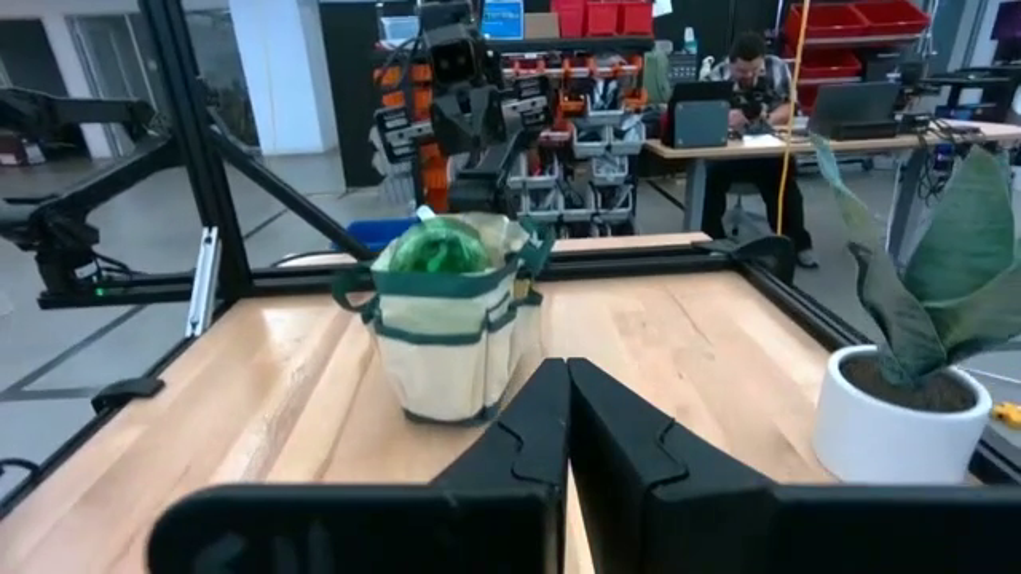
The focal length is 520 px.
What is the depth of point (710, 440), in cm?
42.6
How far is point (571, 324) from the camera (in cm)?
62.8
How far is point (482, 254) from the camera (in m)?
0.419
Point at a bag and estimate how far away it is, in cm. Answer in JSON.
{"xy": [452, 324], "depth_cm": 40.6}
